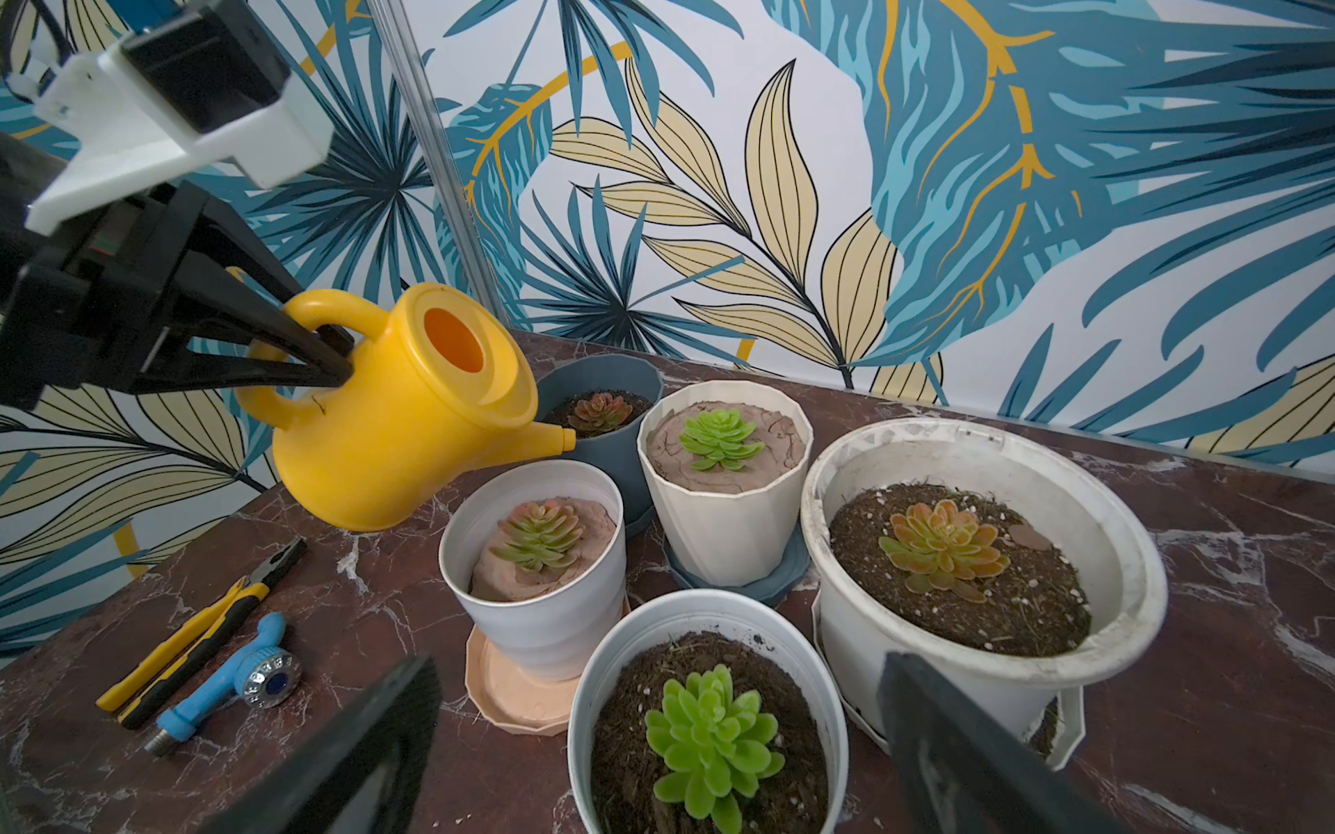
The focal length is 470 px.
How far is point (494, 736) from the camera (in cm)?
34.5
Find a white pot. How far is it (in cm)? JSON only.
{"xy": [544, 632], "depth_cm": 30.7}
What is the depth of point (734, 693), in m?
0.259
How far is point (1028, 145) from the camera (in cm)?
42.6
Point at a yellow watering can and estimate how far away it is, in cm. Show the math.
Location: (428, 415)
Edges: (355, 295), (438, 490)
Size in the image = √((438 - 355)² + (490 - 295)²) = 212 px
Real size ≈ 10.9 cm
Depth = focal length · real size / size in the image = 470 · 10.9 / 212 = 24.2 cm
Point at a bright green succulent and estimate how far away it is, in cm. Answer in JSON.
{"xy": [711, 734], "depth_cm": 21.5}
